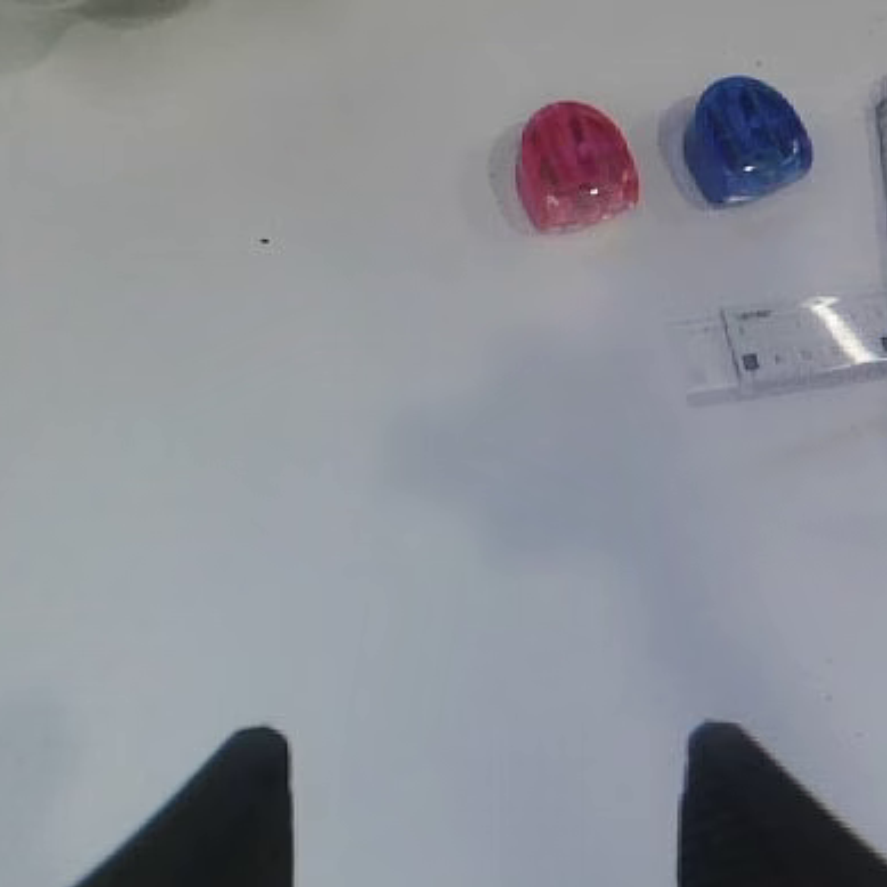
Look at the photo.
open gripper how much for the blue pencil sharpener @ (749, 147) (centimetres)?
About 3.8 centimetres
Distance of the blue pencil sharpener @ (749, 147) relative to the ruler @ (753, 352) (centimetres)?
About 7.6 centimetres
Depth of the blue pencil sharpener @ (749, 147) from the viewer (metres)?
About 0.376 metres
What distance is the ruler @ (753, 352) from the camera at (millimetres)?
About 350 millimetres
